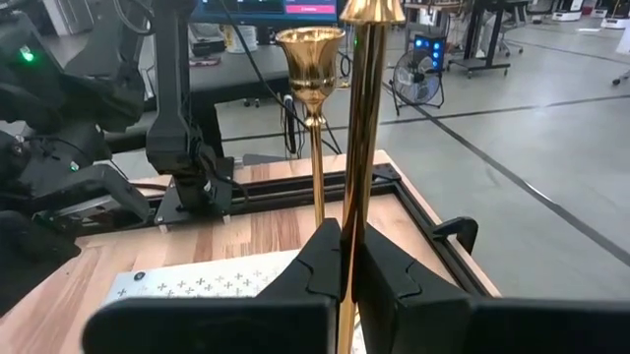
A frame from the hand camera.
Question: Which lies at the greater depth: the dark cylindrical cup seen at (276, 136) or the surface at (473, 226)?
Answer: Dark cylindrical cup not visible.

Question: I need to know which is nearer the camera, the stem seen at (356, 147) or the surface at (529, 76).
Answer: stem seen at (356, 147)

